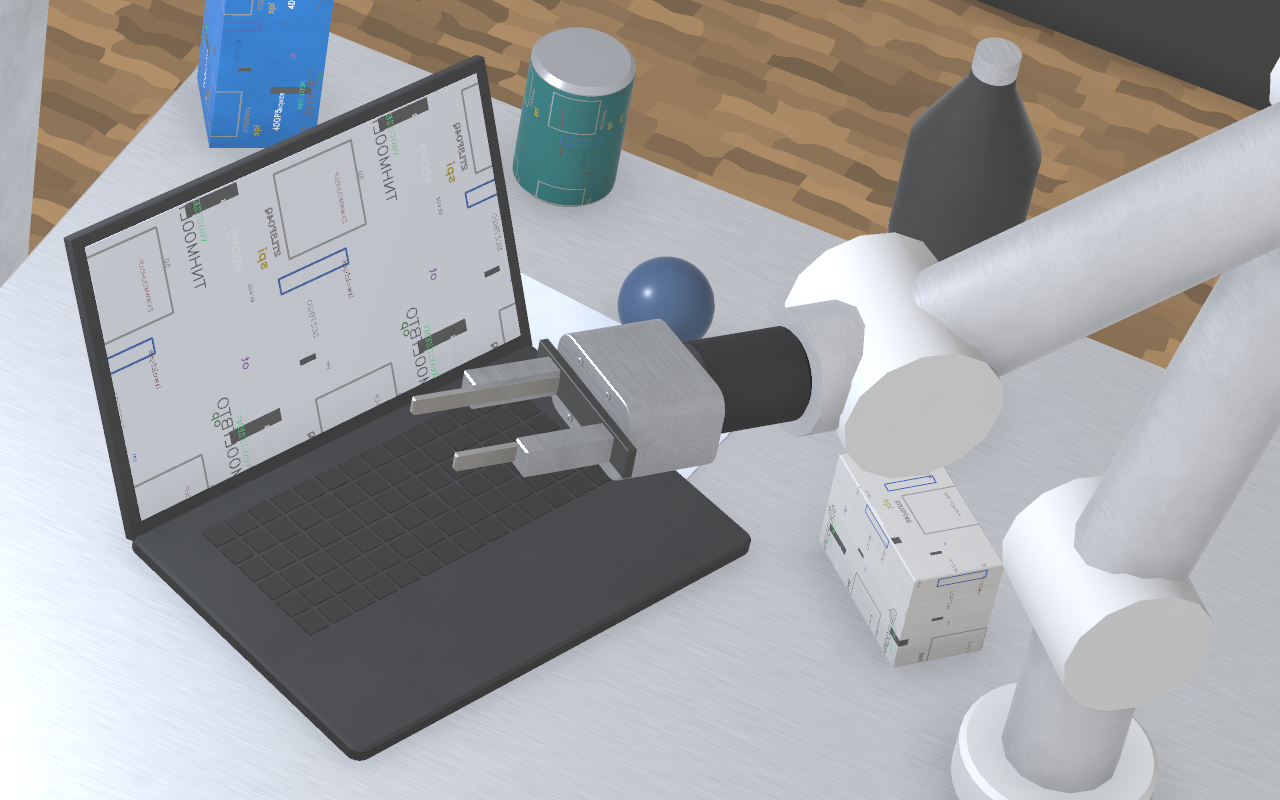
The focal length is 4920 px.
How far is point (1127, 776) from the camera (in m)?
3.096
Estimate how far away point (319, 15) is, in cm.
340.3
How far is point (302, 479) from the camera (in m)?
3.216
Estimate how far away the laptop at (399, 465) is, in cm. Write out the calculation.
True size ≈ 37.5 cm
Edges: (235, 162), (514, 678)
Size in pixels = √((514 - 235)² + (678 - 162)²) = 587 px
Distance from the camera = focal length × true size / size in pixels = 4920 × 37.5 / 587 = 314.3 cm
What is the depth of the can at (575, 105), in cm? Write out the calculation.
True size ≈ 12.6 cm
Edges: (559, 205), (589, 28)
Size in pixels = √((589 - 559)² + (205 - 28)²) = 180 px
Distance from the camera = focal length × true size / size in pixels = 4920 × 12.6 / 180 = 344.4 cm
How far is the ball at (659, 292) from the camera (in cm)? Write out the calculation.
True size ≈ 6.5 cm
Edges: (623, 282), (714, 309)
Size in pixels = √((714 - 623)² + (309 - 282)²) = 95 px
Distance from the camera = focal length × true size / size in pixels = 4920 × 6.5 / 95 = 336.6 cm
